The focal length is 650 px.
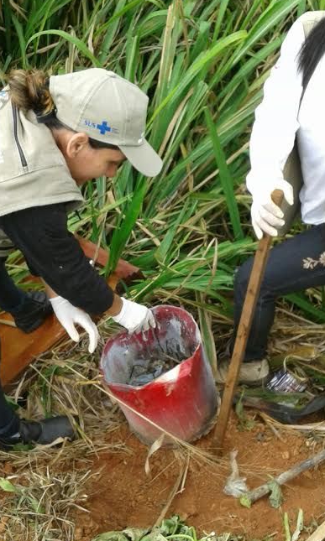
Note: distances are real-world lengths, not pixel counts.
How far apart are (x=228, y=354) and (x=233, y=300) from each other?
174 millimetres

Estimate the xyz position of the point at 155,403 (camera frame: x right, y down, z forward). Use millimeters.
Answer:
(-18, 360, 1747)

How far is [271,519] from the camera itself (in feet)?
5.57

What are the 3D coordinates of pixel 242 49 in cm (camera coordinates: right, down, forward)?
(26, -73, 213)

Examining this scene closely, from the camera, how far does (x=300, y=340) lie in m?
2.11

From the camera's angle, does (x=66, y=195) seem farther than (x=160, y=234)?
No

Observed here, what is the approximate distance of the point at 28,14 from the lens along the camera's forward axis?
2.70 meters

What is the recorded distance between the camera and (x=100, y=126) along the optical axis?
4.44ft

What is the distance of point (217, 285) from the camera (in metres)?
2.04

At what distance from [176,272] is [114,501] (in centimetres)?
70

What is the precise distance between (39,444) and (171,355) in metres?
0.48

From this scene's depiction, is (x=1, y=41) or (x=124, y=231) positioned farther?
(x=1, y=41)

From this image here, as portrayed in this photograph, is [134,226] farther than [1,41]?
No

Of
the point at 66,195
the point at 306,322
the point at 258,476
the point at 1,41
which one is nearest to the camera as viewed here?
the point at 66,195

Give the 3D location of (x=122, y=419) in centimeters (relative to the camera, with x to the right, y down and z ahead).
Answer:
(-13, 47, 203)

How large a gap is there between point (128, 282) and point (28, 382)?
0.46 meters

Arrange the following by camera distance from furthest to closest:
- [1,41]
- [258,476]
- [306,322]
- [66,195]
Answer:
[1,41]
[306,322]
[258,476]
[66,195]

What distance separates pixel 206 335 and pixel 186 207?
1.55ft

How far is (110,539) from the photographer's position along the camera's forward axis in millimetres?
1659

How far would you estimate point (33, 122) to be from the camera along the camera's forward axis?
4.56ft

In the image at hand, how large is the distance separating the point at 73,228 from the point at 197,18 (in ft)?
3.00

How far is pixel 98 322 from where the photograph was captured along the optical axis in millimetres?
2136

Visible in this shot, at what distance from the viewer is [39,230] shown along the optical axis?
54.1 inches
